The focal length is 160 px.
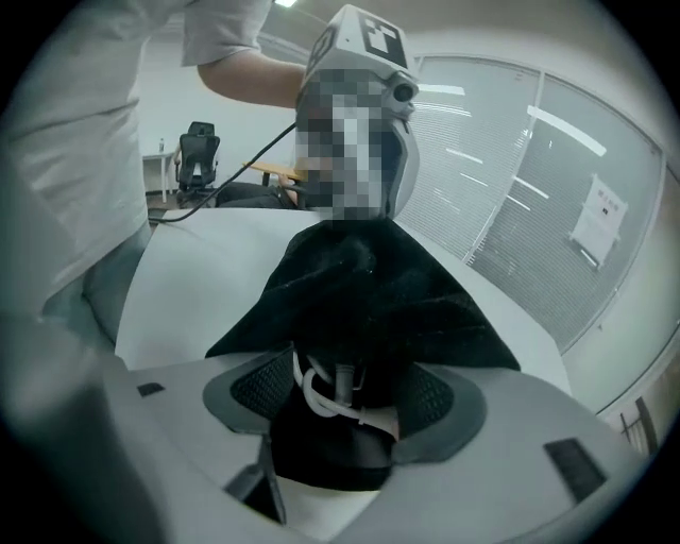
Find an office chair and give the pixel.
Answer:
(197,150)

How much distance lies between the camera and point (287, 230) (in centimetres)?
34.2

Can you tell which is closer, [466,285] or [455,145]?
[466,285]

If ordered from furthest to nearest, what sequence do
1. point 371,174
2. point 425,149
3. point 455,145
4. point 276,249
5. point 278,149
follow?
1. point 278,149
2. point 425,149
3. point 455,145
4. point 276,249
5. point 371,174

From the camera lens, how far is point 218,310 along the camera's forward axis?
148 millimetres

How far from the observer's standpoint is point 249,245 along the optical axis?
10.06 inches

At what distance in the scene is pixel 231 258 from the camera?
21.6cm

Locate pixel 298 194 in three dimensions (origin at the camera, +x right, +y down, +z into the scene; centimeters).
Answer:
(-30.2, -51.4, 105.6)

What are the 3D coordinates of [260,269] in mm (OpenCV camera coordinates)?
(-117, 2, 222)

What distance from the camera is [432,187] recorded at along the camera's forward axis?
101.5 centimetres

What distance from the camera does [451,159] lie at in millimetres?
871

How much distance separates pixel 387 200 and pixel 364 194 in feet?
0.060

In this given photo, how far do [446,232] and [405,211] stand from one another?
36.8 cm

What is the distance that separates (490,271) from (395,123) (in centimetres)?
116.6

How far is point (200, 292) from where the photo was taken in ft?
0.505

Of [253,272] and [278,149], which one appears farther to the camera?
[278,149]

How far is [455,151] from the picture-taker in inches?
32.74

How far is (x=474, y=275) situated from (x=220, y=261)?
0.762 meters
